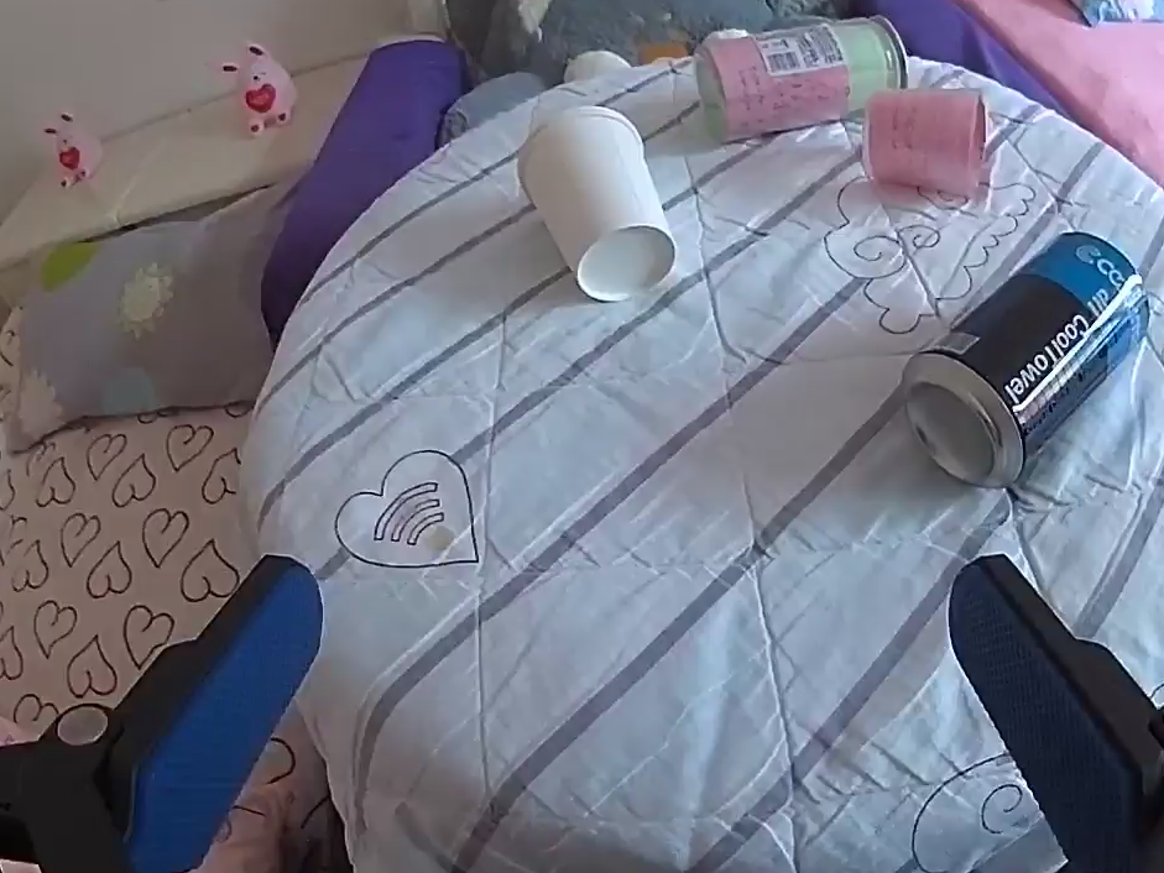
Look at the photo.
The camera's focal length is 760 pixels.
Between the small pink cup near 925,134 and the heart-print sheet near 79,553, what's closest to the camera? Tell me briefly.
I'd say the small pink cup.
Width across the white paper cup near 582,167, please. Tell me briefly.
Somewhere near 6.0 centimeters.
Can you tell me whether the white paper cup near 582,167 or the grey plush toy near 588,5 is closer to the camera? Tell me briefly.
The white paper cup sits closer.
